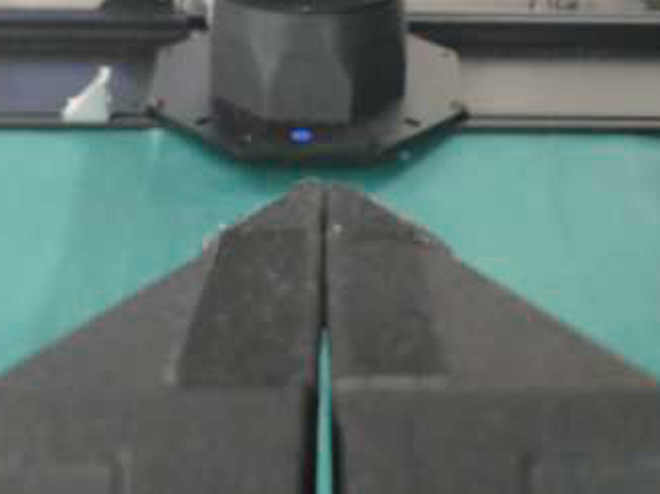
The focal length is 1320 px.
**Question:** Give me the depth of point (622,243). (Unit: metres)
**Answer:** 0.724

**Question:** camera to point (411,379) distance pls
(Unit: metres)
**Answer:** 0.099

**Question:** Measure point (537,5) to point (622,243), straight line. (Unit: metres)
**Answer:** 0.452

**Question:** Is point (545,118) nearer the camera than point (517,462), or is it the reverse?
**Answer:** point (517,462)

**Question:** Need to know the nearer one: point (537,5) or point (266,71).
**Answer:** point (266,71)

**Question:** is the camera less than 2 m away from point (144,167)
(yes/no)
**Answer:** yes

